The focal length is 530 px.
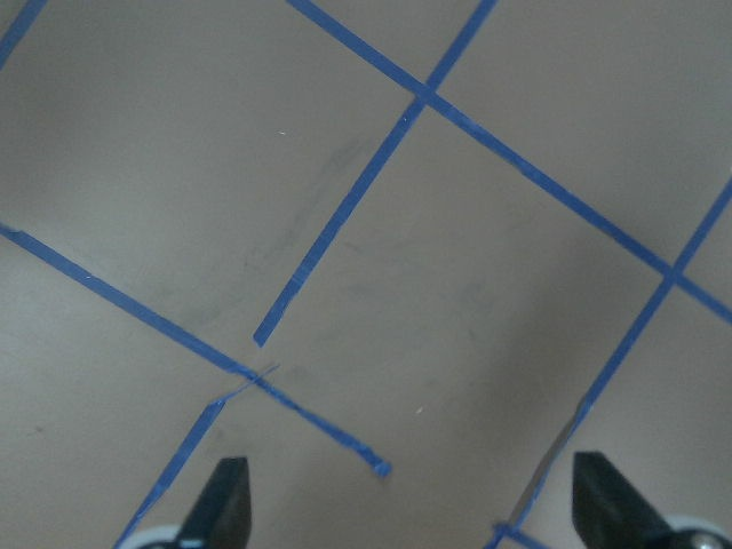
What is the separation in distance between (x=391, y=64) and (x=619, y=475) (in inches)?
12.34

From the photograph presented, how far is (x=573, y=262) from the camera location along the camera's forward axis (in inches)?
15.62

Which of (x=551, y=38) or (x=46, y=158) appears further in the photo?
(x=551, y=38)

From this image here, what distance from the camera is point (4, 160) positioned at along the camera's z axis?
1.148 ft

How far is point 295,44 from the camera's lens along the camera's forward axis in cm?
36.3

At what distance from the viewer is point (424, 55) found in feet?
1.220

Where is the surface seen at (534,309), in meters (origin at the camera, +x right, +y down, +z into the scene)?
(0.125, 0.025, 0.397)

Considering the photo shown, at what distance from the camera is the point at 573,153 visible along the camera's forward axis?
38.9 centimetres

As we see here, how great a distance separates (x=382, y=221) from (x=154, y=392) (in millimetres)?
201

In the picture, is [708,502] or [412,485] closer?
[412,485]

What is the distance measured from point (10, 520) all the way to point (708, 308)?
0.538 metres

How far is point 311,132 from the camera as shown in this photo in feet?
1.210

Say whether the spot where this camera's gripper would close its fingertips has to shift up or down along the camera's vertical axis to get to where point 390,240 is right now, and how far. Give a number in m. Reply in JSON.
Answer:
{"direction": "up", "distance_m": 0.083}

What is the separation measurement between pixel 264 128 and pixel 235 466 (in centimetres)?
27.5

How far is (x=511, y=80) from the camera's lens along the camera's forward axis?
1.247 feet

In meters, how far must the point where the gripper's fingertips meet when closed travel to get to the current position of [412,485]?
0.259

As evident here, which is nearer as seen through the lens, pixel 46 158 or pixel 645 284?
pixel 46 158

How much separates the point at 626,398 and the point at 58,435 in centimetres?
41.8

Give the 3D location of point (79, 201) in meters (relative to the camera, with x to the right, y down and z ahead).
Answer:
(-0.194, -0.050, 0.357)

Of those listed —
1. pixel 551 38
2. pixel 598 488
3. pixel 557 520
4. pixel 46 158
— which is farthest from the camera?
pixel 557 520

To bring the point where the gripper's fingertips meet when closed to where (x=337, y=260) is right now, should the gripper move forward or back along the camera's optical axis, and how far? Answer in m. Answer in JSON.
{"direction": "forward", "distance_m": 0.218}

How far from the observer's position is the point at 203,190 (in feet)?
1.197

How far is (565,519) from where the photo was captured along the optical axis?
41.5 centimetres

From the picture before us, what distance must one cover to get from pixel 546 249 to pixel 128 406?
0.321m

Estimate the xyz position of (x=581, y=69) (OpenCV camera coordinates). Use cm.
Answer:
(15.5, -15.0, 38.4)

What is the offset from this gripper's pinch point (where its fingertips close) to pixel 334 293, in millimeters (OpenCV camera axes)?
(-36, -46, 220)

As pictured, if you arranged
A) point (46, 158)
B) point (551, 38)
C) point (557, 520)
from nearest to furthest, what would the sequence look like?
point (46, 158) → point (551, 38) → point (557, 520)
